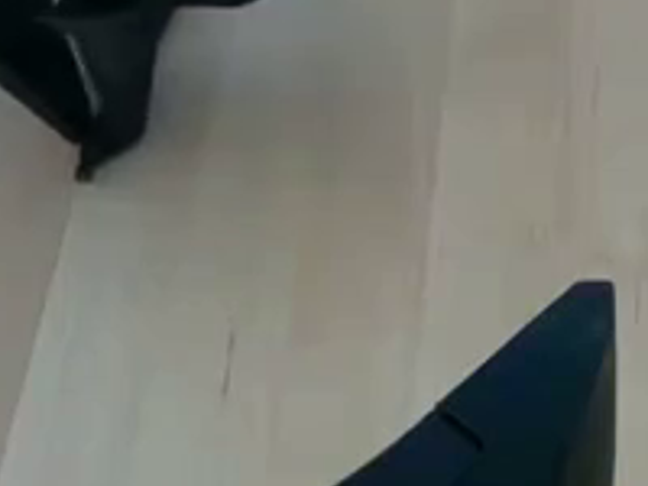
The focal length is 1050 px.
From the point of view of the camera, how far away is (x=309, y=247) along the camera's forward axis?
0.39m

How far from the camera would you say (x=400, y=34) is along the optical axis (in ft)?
1.37

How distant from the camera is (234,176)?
0.42 metres

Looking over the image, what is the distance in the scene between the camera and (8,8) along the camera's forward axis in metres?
0.37

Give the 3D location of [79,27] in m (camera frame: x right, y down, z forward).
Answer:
(-0.079, -0.073, 0.383)

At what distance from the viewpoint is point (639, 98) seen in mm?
371

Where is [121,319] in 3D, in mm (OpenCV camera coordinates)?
(-68, 26, 408)

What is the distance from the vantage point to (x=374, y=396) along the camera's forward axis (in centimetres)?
36.2

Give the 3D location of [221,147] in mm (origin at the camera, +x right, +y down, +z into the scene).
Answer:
(-36, -37, 424)

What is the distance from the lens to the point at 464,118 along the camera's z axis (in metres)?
0.39

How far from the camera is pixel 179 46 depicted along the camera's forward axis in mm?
452

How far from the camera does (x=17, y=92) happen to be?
402 millimetres
